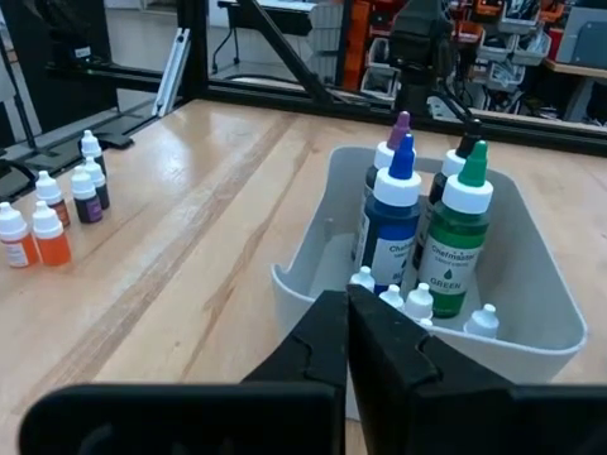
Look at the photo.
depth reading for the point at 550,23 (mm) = 1869
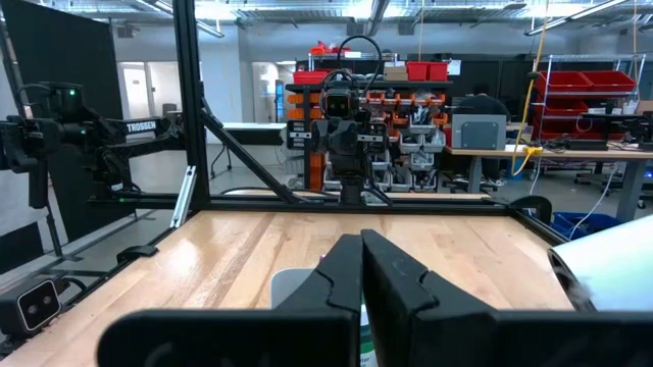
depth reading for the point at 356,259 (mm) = 82
